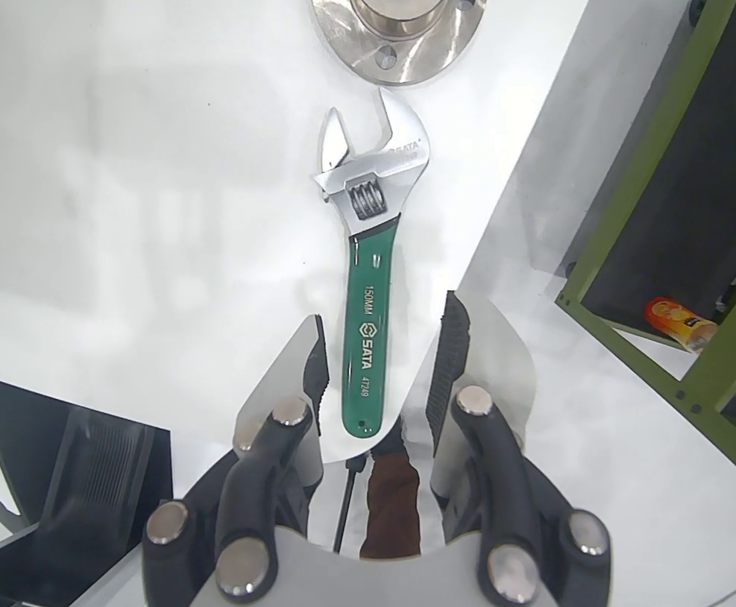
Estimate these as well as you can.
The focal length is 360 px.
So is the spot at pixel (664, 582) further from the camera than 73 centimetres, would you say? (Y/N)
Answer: Y
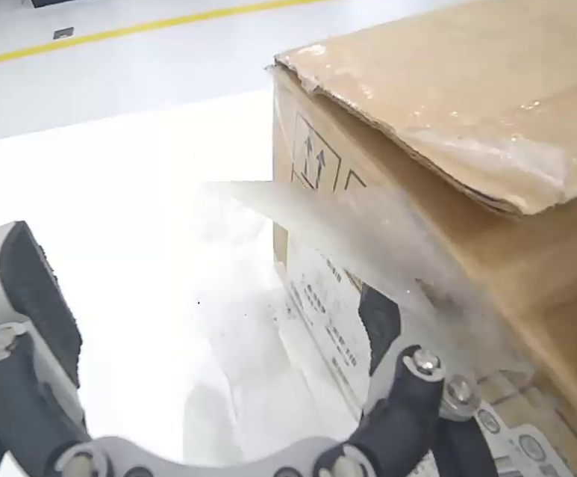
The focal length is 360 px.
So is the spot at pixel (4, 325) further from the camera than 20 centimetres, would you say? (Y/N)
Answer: N
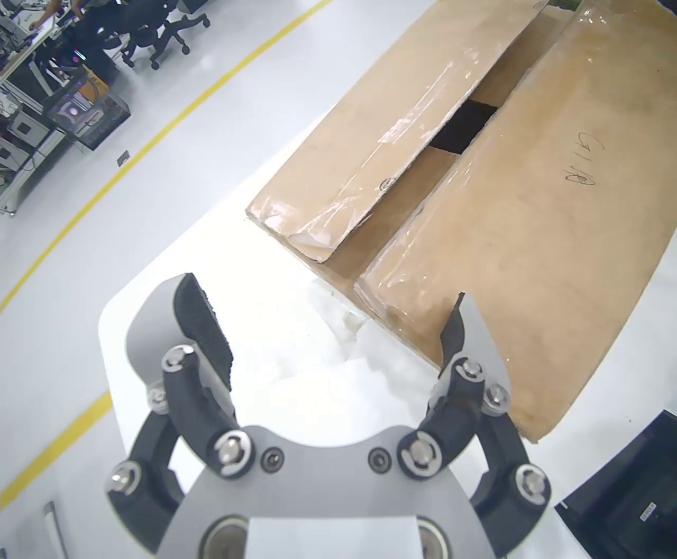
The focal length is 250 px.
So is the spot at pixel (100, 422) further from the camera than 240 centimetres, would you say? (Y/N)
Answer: N
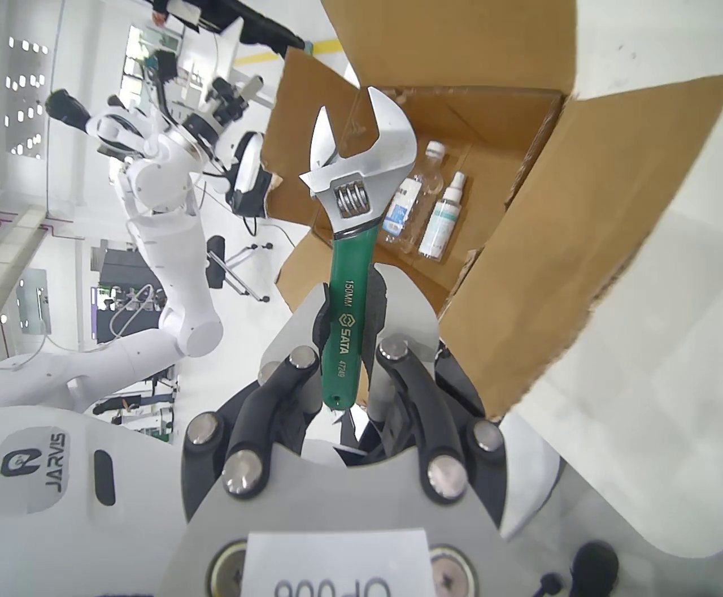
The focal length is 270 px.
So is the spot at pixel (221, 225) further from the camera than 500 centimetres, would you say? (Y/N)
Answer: N
